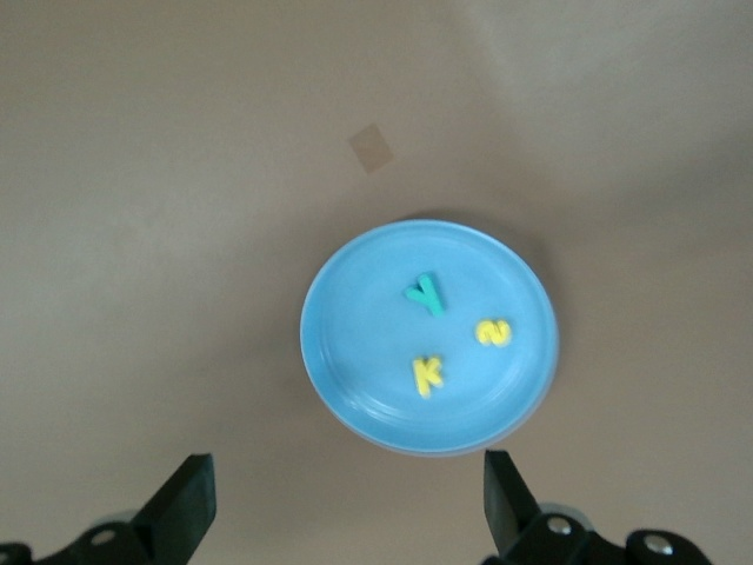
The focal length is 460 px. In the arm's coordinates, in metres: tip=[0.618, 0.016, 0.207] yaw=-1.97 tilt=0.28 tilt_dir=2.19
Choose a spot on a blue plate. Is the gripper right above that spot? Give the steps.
Blue plate: pixel (359, 354)
Spot straight below the gripper: (405, 281)
Offset right in the picture ≈ -0.039 m
Offset up in the picture ≈ -0.064 m
Picture right, in the arm's axes = (cos(yaw), sin(yaw)) = (cos(-1.97), sin(-1.97)) = (-0.389, -0.921)
Picture up, in the arm's axes = (-sin(yaw), cos(yaw)) = (0.921, -0.389)
Move = offset right × picture right + offset up × picture up = -0.039 × (-0.389, -0.921) + (-0.064) × (0.921, -0.389) = (-0.044, 0.061) m
Goal = tip + move = (0.618, 0.016) + (-0.044, 0.061) = (0.574, 0.077) m
Distance to move = √((-0.044)² + 0.061²) = 0.075 m
Lined up (within 0.02 m)? 0.075 ≥ 0.02, so no
